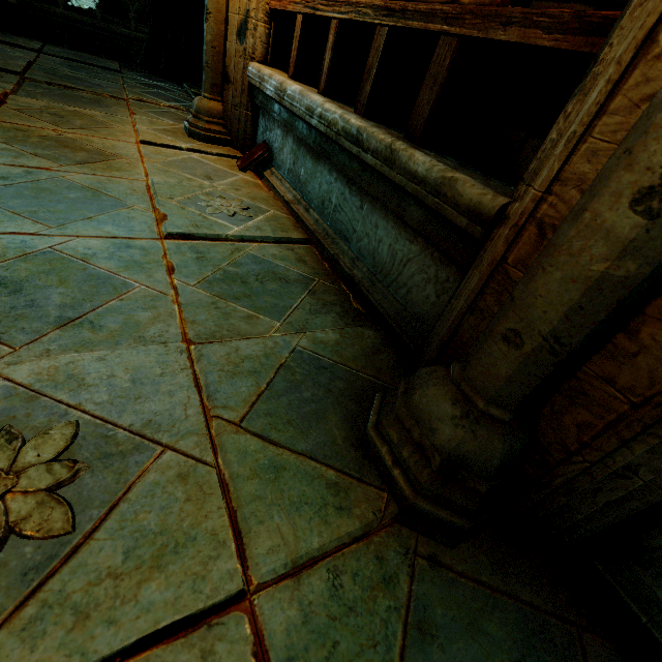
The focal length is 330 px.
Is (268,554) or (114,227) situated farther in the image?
(114,227)

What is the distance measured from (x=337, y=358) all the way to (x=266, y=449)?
57 cm

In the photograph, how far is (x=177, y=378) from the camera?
120 centimetres

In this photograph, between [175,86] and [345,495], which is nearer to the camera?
[345,495]

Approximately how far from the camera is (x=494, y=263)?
1.05 m

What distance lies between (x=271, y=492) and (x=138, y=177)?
2573 mm

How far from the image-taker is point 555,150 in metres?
0.92

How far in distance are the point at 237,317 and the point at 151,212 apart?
114 cm

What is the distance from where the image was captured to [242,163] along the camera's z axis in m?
3.26

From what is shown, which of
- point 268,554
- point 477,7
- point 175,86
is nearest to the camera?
point 268,554

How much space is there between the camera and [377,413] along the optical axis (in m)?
1.22

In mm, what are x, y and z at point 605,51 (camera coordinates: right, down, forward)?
(743, -757, 896)

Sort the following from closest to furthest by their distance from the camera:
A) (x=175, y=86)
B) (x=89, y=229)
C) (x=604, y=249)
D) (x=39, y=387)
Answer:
(x=604, y=249)
(x=39, y=387)
(x=89, y=229)
(x=175, y=86)

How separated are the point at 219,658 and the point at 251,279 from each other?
155 centimetres

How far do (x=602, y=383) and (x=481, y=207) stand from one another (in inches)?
28.5

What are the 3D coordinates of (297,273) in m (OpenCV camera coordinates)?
(-0.21, -0.36, 2.07)

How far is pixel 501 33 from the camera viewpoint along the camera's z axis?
1.24 m

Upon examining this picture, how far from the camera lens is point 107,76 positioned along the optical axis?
4.88m

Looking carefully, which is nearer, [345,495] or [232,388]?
[345,495]

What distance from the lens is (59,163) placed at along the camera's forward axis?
2314mm

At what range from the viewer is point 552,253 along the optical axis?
0.75 metres

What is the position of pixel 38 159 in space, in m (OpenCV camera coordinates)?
(-2.01, -1.18, 2.28)

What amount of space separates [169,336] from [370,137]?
1.42 meters
